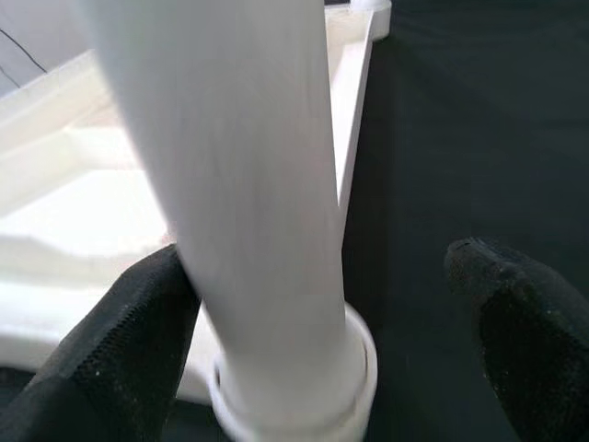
Q: Can you tell how far the surface at (570, 427) is from the camera (centimetres)? Round it.
A: The depth is 6cm.
Q: Can you tell how far the surface at (562, 296) is from the camera (centimetres)? Round it.
A: The depth is 7cm.
Q: Can you tell how far the surface at (320, 379) is from the camera (centimetres)? Round it.
A: The depth is 9cm.
Q: Can you tell how far the surface at (182, 201) is from the camera (centimetres)? Round it.
A: The depth is 7cm.
